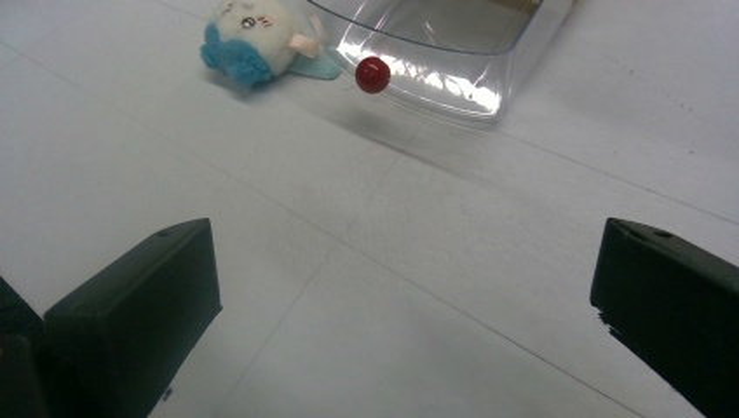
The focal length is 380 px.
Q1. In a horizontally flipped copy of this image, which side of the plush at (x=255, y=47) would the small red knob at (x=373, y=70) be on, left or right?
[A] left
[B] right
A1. [A]

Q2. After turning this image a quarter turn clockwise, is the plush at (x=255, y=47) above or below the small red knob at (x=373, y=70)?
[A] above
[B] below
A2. [A]

